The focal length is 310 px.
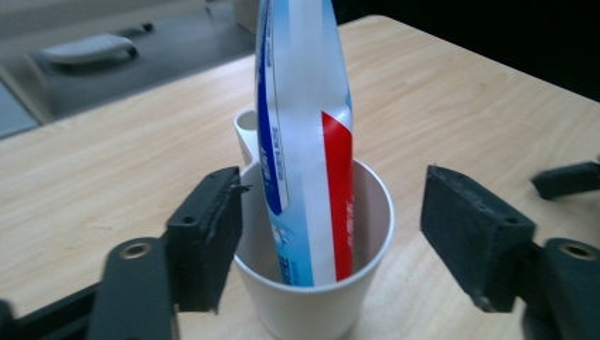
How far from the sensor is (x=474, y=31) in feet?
2.800

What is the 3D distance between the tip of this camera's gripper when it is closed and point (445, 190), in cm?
4.0

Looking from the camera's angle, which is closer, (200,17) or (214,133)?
(214,133)

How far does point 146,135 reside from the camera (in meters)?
0.327

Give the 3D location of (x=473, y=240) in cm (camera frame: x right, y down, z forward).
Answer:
(4.3, 1.8, 7.6)

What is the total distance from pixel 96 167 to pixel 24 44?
1.196 metres

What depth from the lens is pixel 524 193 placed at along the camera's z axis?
0.258 meters

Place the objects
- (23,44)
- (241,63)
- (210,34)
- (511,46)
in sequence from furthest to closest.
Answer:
(210,34), (23,44), (511,46), (241,63)

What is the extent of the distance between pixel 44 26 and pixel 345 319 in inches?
56.60

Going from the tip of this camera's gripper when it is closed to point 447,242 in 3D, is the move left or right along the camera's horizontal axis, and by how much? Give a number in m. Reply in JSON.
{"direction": "right", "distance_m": 0.032}

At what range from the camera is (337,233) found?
13.1 centimetres

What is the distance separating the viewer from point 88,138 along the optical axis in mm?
327

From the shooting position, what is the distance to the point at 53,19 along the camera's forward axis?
108.5 cm

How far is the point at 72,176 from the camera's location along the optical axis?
0.288 m

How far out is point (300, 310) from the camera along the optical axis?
0.133 meters

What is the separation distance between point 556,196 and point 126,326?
30.4 centimetres

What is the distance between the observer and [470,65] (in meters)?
0.409

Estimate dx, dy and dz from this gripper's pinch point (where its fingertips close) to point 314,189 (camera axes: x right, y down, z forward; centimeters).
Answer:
(-0.4, 0.1, 1.1)

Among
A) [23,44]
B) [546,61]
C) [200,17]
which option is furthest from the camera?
[200,17]

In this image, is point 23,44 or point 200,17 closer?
point 23,44

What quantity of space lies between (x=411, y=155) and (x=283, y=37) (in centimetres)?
21.9

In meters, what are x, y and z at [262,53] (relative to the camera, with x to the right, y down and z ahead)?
(-0.014, -0.044, 0.117)

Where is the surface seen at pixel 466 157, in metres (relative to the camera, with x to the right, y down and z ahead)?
(0.159, -0.011, 0.290)

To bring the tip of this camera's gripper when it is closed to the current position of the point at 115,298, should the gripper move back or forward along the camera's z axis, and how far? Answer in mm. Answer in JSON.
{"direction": "back", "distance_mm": 59}

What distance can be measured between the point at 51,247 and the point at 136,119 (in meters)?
0.162

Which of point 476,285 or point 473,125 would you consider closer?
point 476,285

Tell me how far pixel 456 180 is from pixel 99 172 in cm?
31.1
